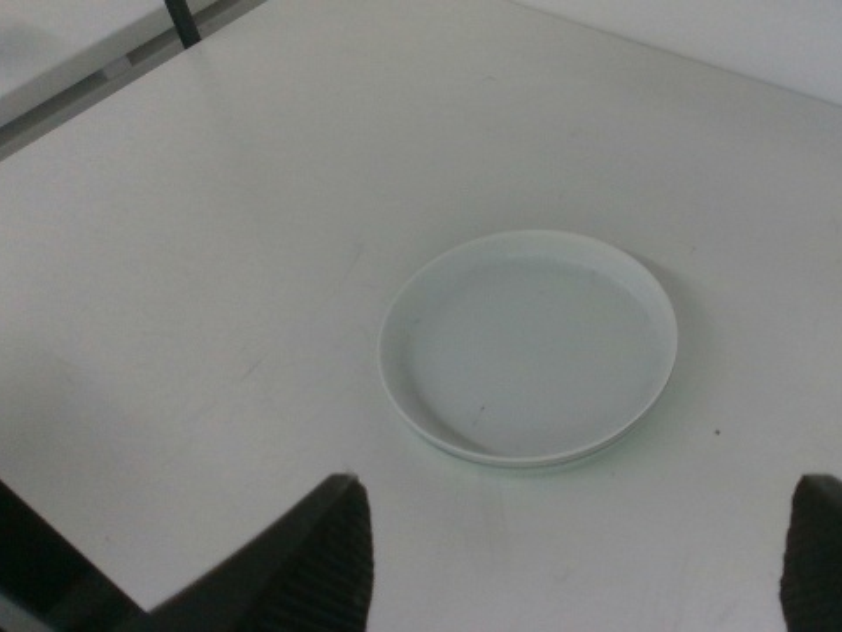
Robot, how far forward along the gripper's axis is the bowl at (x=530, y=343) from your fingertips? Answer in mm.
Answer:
381
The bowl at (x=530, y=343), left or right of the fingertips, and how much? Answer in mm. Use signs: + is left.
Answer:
+14
